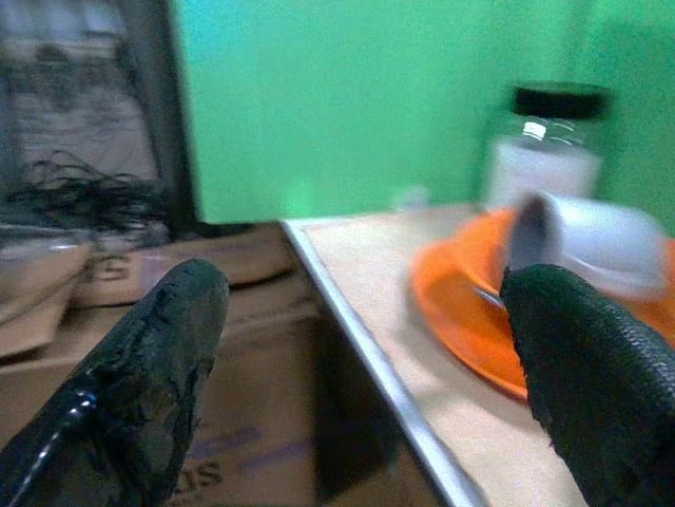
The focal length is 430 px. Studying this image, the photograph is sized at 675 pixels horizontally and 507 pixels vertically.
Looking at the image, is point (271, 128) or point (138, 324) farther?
point (271, 128)

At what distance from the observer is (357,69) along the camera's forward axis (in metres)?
0.470

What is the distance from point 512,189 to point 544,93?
0.343ft

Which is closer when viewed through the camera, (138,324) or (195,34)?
(138,324)

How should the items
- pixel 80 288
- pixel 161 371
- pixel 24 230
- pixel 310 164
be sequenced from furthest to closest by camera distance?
pixel 24 230
pixel 80 288
pixel 310 164
pixel 161 371

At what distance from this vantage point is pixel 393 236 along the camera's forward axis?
1.615ft

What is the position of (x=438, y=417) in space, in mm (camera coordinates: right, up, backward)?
(59, -100, -253)

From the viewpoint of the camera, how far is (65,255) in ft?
2.471

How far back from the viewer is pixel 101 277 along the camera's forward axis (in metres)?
0.732

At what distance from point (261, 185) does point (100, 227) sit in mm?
719

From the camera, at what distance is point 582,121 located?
0.426 m

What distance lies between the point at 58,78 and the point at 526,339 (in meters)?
1.457

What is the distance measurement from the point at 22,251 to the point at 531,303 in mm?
1207

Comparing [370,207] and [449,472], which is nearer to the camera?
[449,472]

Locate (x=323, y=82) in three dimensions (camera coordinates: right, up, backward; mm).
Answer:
(-16, 181, -470)

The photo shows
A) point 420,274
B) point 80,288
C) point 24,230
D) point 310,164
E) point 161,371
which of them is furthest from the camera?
point 24,230

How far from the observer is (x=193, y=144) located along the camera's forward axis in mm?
476

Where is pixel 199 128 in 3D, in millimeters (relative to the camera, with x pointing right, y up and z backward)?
(-151, 132, -469)

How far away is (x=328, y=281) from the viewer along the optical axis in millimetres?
400

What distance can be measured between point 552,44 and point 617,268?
0.343 m

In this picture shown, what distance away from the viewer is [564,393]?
2.99 inches

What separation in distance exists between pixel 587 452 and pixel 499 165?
461 mm

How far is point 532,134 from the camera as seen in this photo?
1.481 ft
